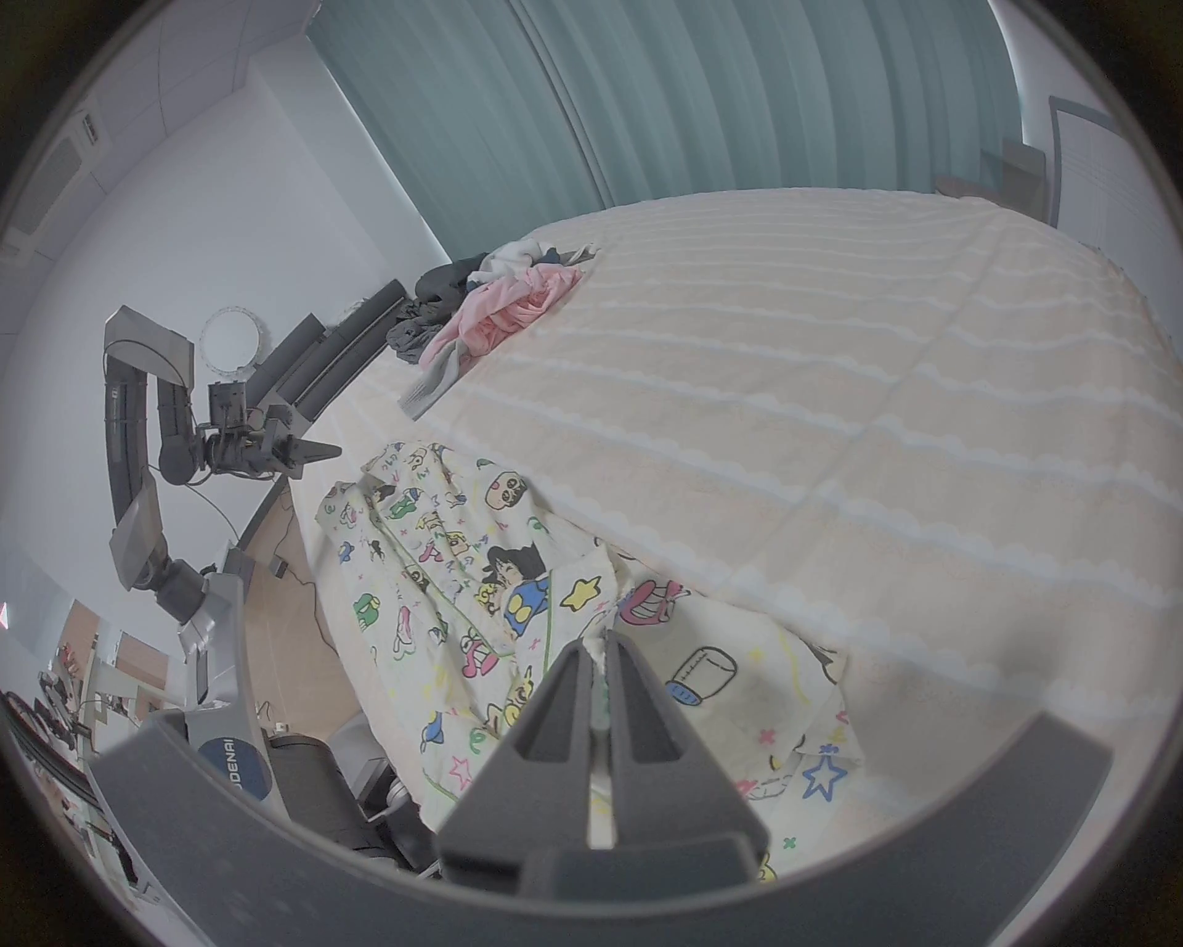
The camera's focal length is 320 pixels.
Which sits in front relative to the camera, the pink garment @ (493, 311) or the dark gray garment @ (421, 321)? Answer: The closer one is the pink garment.
